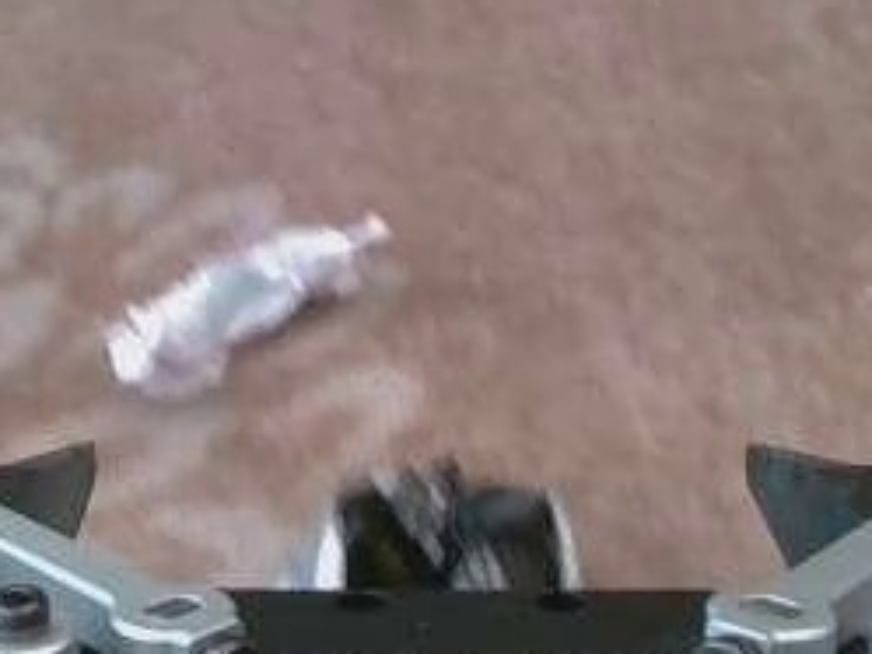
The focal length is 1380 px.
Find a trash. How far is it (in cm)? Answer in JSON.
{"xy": [169, 340], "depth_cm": 33.9}
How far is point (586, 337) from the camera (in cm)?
34.0
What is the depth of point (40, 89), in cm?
49.7
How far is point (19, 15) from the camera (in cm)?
55.8
